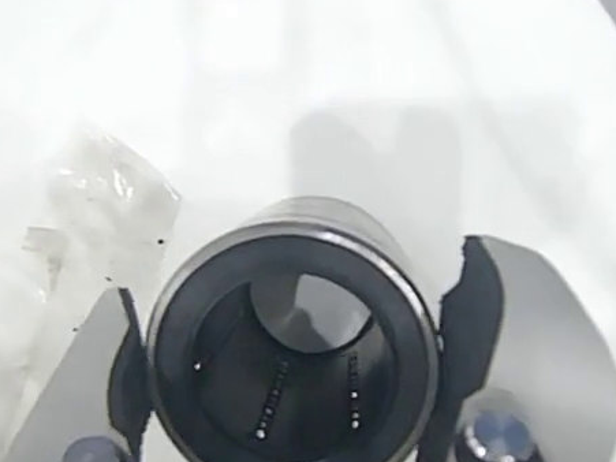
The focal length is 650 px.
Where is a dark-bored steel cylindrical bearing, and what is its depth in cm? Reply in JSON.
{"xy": [287, 395], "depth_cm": 12.8}
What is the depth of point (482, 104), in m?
0.160
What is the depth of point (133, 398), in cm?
10.4
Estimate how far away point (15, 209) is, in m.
0.180
